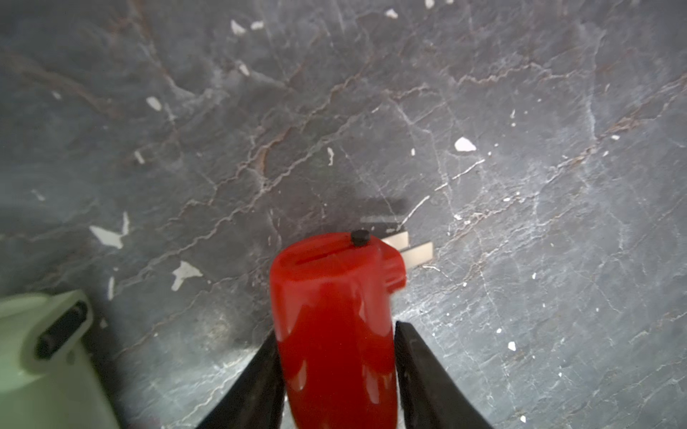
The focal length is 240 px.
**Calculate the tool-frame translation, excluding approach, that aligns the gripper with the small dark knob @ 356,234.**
Right: 0.4cm / up: 4.2cm

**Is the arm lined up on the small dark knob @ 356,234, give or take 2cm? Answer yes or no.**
No

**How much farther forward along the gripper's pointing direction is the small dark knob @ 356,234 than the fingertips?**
0.7cm

